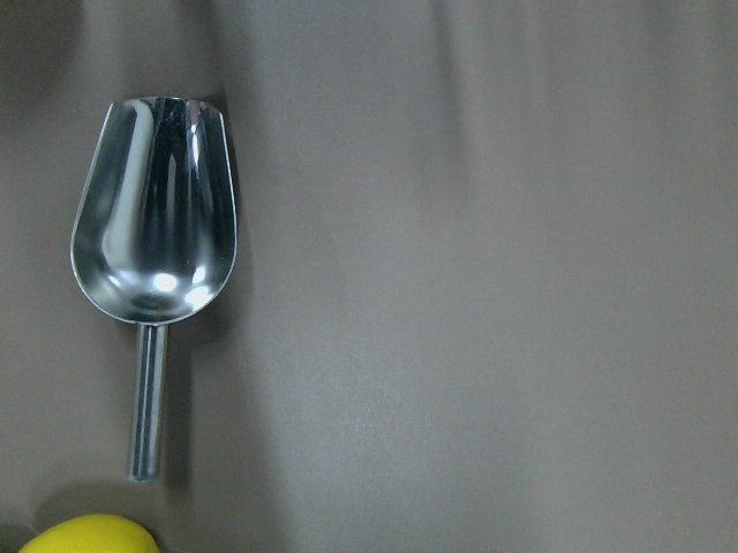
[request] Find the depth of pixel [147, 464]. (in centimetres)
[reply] Around 31.9 centimetres.
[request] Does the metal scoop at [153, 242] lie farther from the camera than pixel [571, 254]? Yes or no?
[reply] No.
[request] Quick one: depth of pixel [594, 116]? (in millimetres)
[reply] 373 millimetres from the camera.
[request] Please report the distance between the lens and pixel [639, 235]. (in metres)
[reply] 0.384 metres or so.
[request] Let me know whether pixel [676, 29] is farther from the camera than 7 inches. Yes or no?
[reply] Yes.
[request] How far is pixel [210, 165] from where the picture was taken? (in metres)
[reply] Close to 0.344 metres.
